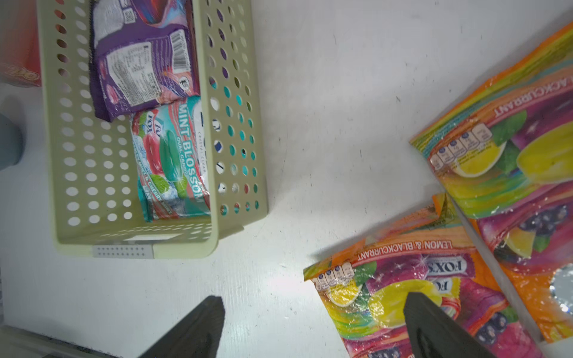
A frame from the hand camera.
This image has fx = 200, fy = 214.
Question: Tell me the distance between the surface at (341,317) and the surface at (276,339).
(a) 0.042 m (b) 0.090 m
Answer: (b) 0.090 m

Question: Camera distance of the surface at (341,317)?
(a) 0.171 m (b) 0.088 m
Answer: (a) 0.171 m

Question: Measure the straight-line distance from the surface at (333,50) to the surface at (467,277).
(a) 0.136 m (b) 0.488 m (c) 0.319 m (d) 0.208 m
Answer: (d) 0.208 m

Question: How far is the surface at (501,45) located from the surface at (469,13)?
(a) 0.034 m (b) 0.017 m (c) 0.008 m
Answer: (a) 0.034 m

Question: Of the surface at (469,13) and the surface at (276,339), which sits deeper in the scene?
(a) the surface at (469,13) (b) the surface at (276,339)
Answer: (b) the surface at (276,339)

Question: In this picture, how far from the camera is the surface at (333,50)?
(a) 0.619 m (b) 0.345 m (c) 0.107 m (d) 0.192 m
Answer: (d) 0.192 m

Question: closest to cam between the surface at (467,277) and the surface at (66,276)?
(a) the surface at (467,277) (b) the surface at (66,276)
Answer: (a) the surface at (467,277)

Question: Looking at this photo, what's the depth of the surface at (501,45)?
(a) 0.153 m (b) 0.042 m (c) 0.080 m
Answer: (a) 0.153 m

